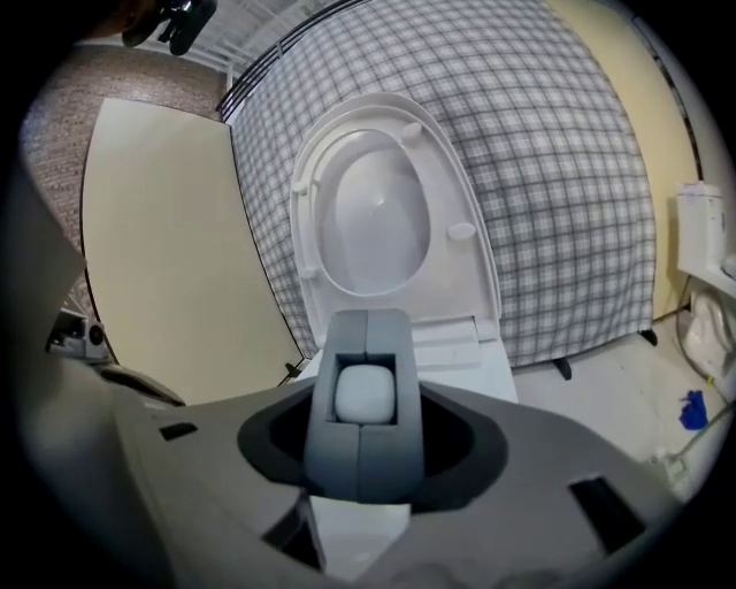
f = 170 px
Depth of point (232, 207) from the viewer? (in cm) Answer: 82.7
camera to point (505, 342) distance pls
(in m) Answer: 0.521
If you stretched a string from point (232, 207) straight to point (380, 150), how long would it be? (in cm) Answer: 102.1
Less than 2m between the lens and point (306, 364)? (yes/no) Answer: Yes.
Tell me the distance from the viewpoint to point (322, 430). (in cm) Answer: 6.0
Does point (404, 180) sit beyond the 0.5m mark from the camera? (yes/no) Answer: No.
